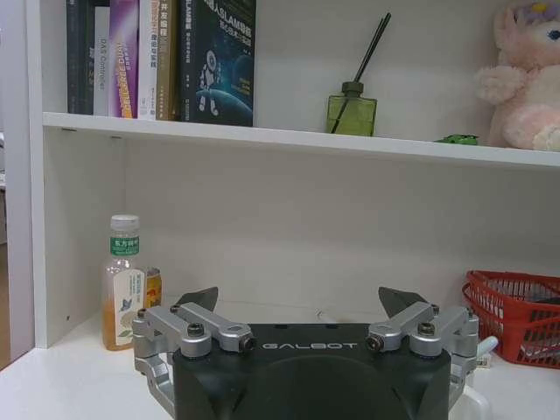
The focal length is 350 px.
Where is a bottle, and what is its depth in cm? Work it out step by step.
Pixel: (123, 288)
Endpoints: (123, 215), (123, 348)
Size in the image = 348 - 215 = 133 px
Actual size ≈ 20.2 cm
Depth = focal length · actual size / size in the image = 350 · 20.2 / 133 = 53.2 cm
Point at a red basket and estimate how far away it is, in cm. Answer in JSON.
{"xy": [504, 299], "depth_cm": 54.9}
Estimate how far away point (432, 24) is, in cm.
64.7
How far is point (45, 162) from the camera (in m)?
0.47
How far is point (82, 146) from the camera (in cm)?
55.2
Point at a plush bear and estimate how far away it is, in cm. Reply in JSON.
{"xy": [521, 87], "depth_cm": 56.6}
